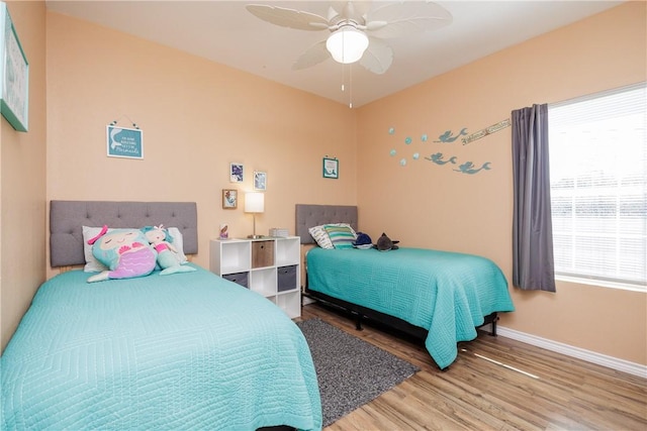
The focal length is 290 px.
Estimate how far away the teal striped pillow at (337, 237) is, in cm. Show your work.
Endpoints: (325, 232), (355, 232)
True size ≈ 36.8 cm
Size in the image = 355 − 325 = 30 px
Depth = focal length × true size / size in the image = 290 × 36.8 / 30 = 355.7 cm
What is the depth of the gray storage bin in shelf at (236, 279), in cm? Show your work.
Endpoints: (222, 276), (248, 276)
True size ≈ 26.7 cm
Size in the image = 248 − 222 = 26 px
Depth = focal length × true size / size in the image = 290 × 26.7 / 26 = 297.8 cm
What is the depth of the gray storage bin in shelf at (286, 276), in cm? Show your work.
Endpoints: (287, 265), (287, 290)
True size ≈ 27.3 cm
Size in the image = 290 − 265 = 25 px
Depth = focal length × true size / size in the image = 290 × 27.3 / 25 = 316.7 cm
